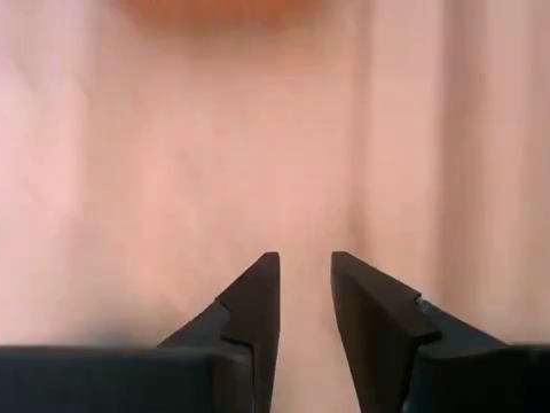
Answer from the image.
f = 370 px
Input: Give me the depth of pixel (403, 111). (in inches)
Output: Around 8.7 in.
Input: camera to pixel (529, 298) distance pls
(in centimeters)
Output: About 20.5 cm.
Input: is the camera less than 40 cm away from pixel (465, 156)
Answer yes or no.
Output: yes
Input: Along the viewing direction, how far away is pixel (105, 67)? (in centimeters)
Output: Estimated at 25.3 cm.
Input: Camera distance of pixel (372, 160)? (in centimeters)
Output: I'd say 22.1 cm.
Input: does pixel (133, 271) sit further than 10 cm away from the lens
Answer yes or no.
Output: yes
